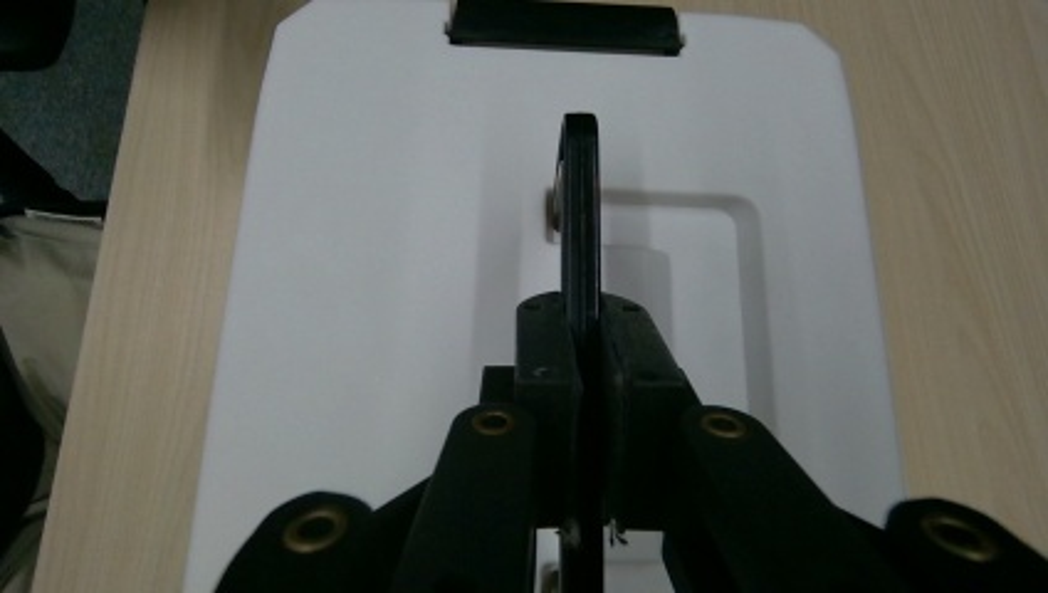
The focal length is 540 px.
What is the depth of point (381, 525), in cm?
6.0
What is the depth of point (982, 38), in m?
0.365
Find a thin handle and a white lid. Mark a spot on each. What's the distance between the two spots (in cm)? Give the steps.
Thin handle: pixel (577, 186), depth ~ 10.5 cm
White lid: pixel (359, 248), depth ~ 14.5 cm
Offset in the image plane ~ 5.5 cm
Depth offset = 14.5 - 10.5 = 4.0 cm
Distance = sqrt(offset in the image plane**2 + depth offset**2) = sqrt(5.5**2 + 4.0**2) = 6.8 cm
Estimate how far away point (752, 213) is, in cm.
16.3
